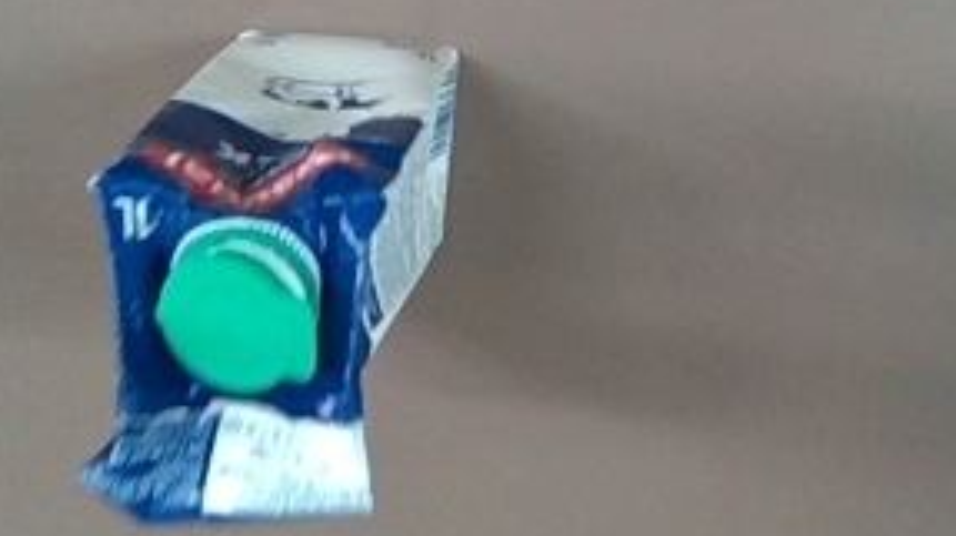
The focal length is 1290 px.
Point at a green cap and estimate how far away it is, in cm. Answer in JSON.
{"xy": [238, 294], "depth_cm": 25.5}
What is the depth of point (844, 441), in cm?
48.0
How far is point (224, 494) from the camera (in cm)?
26.9
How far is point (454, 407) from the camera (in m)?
0.48
